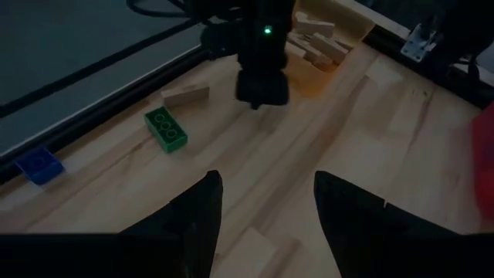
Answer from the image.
In the direction the gripper is pointing, how far off is the blue block near 40,165? Use millimeters. Tell me briefly. -> 162 mm more.
Need depth of the green block near 170,135 from the camera. Use millimeters. Tell me briefly. -> Roughly 349 mm.
Does the end effector need a leftward or rightward shift to align with the blue block near 40,165? Answer in a sentence. -> I'm going with left.
Can you see if the green block near 170,135 is left of the fingertips? (yes/no) -> Yes
